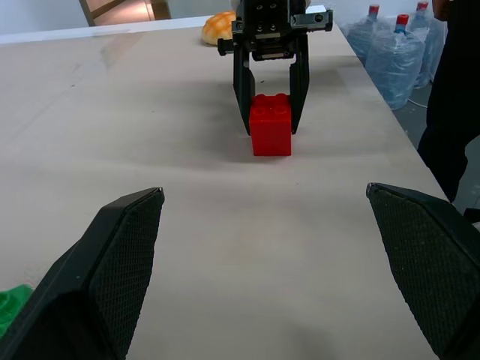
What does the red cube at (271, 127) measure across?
Around 3.1 centimeters, I'd say.
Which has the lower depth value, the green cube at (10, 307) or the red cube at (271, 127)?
The nearer one is the green cube.
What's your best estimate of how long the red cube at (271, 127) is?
Estimated 4.8 centimeters.
